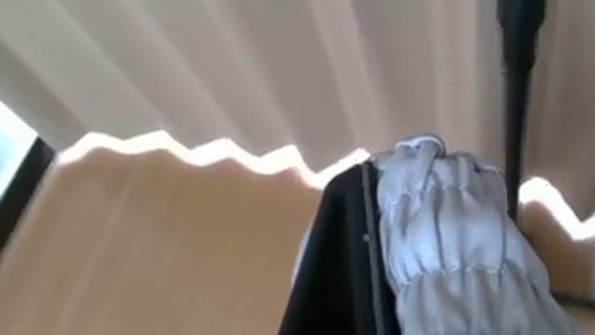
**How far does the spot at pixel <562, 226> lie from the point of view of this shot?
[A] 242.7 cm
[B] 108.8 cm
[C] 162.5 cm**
B

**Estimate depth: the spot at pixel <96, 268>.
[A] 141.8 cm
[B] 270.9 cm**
A

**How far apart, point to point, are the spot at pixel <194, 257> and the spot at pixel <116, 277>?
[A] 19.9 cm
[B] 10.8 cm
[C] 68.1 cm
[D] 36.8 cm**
A

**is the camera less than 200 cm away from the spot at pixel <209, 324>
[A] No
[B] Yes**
B

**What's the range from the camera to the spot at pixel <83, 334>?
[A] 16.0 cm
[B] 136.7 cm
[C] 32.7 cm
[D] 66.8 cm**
B

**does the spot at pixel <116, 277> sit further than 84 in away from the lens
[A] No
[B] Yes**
A

